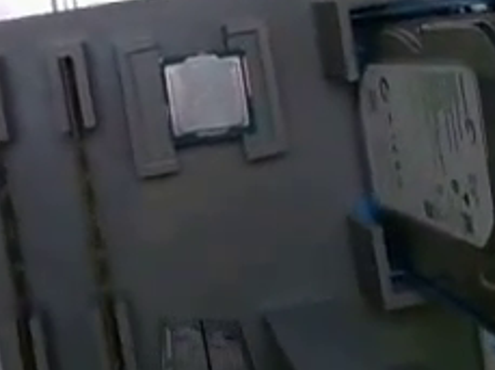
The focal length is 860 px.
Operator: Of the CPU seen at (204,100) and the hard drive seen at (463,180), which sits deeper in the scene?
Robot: the CPU
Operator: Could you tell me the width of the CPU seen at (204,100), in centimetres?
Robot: ~3.3 centimetres
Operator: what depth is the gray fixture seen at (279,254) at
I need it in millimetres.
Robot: ~371 millimetres
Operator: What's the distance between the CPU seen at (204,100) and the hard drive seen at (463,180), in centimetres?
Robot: ~11.8 centimetres
